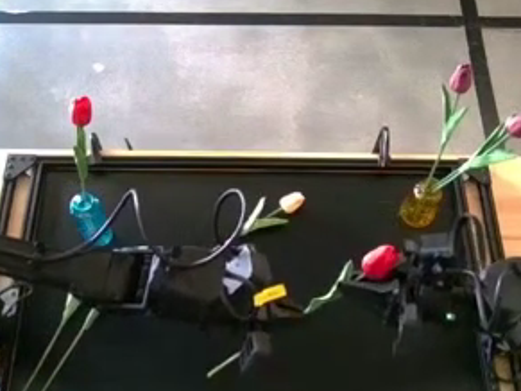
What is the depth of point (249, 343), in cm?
65.8
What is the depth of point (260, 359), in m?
0.652
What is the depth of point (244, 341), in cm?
67.5
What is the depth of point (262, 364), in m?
0.660
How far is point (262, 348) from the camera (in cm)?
64.7
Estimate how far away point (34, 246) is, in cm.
66.2
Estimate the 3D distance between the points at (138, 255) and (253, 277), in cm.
14.3
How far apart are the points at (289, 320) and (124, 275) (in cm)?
22.0
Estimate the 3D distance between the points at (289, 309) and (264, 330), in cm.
7.4
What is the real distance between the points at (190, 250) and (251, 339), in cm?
13.0
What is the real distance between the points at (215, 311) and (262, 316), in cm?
5.7
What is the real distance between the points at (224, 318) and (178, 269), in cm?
11.9
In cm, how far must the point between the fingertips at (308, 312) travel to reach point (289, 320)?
3.1
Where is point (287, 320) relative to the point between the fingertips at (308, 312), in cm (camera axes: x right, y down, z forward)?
-3.0, 0.8, -1.4
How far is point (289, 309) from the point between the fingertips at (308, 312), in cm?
3.7
